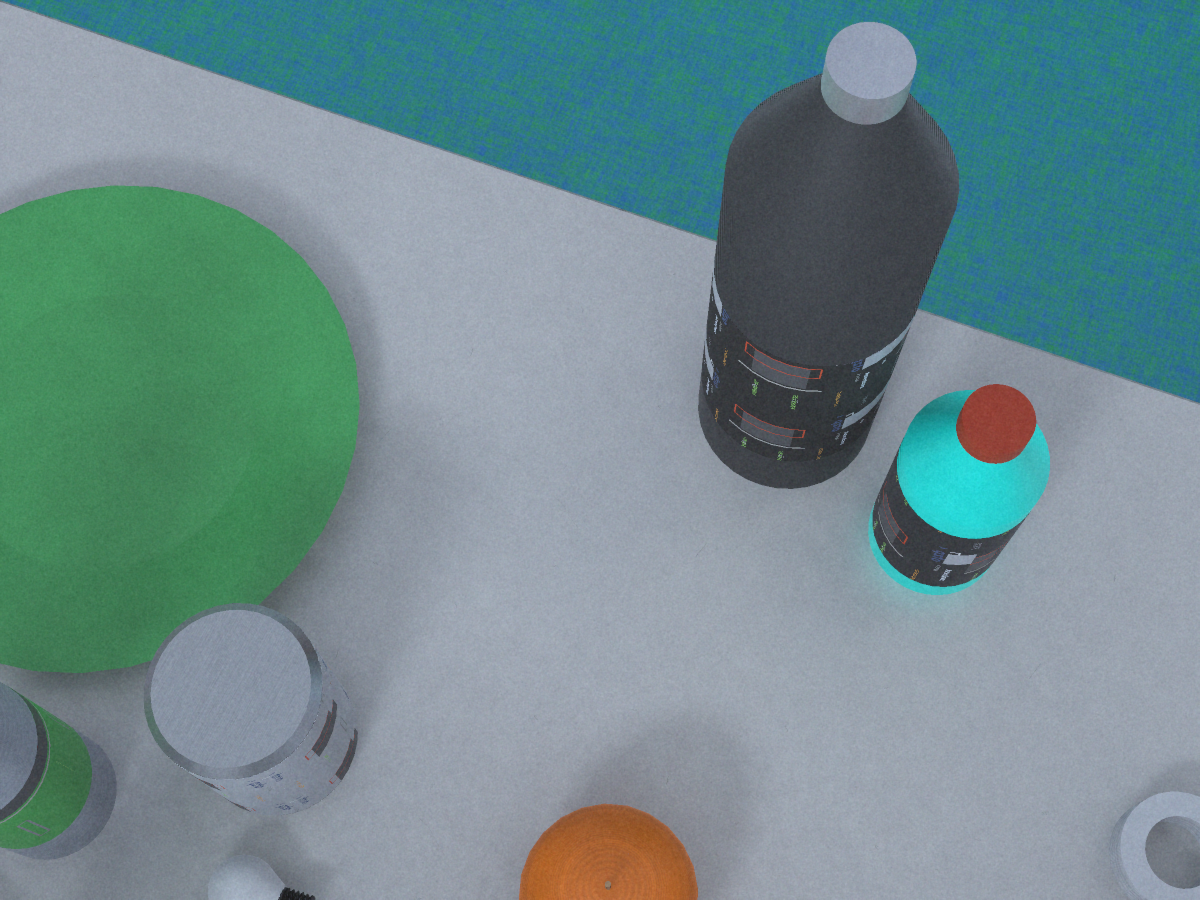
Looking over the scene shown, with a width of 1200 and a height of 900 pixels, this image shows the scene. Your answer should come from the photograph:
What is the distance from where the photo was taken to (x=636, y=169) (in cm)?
162.1

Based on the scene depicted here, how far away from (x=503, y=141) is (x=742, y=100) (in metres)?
0.236

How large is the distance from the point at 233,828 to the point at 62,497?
18.8cm

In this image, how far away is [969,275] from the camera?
5.180ft

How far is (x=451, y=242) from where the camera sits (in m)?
0.889

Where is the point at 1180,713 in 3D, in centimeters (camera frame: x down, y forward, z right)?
(12.4, 79.8, 27.4)

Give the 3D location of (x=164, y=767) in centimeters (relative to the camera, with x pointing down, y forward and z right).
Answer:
(14.9, 79.5, -20.5)

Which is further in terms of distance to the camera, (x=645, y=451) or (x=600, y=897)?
(x=645, y=451)

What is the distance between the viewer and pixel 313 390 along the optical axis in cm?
84.5

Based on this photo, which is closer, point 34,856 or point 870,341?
point 870,341

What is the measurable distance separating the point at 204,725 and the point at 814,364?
0.290m

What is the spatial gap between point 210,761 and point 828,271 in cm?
31.5

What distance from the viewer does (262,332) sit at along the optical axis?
86.2 centimetres

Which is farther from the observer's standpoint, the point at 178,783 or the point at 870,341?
the point at 178,783

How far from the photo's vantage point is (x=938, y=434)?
0.713 m

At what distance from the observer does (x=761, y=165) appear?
0.615 m

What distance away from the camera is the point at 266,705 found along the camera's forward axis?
0.693 meters
